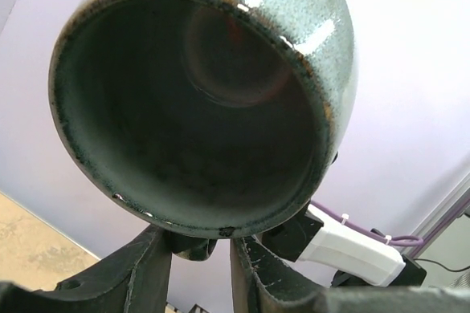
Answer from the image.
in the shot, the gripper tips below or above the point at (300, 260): Above
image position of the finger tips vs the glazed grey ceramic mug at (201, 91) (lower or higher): Lower
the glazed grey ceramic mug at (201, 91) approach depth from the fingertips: 39 millimetres
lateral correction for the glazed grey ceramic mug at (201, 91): Right by 1 millimetre
